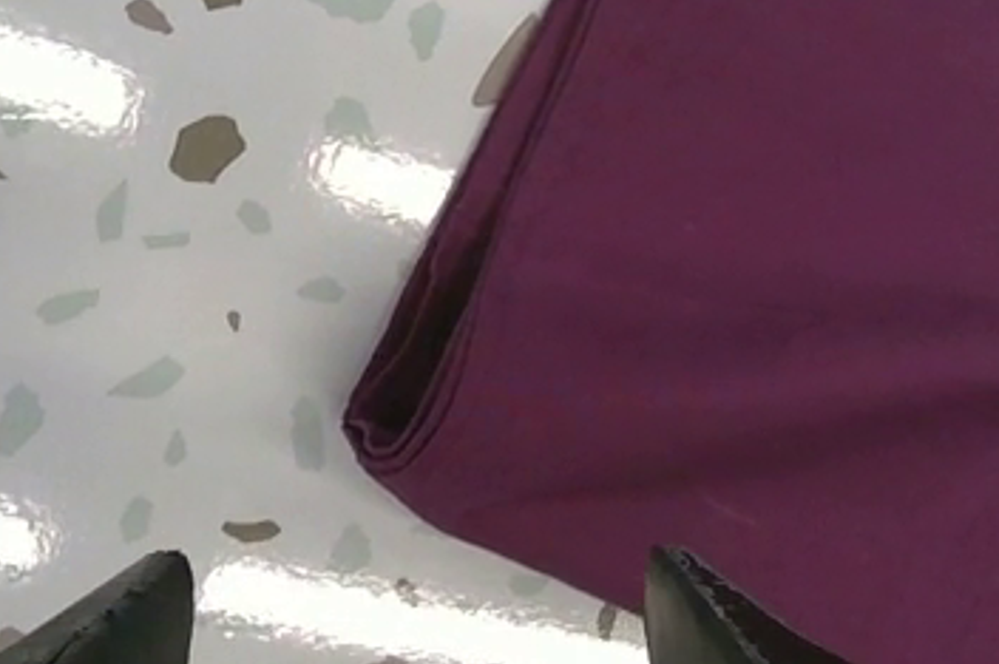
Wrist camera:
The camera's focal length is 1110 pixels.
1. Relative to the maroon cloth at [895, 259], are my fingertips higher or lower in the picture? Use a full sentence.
The fingertips are lower in the picture.
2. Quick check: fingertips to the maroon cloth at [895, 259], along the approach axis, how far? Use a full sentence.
Moving straight along its axis, the tool tip reaches the level of the maroon cloth at [895, 259] after 15.3 cm.
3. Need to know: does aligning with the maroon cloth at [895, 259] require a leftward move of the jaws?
no
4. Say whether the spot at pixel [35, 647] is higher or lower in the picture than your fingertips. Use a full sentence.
In the picture, the spot at pixel [35, 647] appears lower than the fingertips.
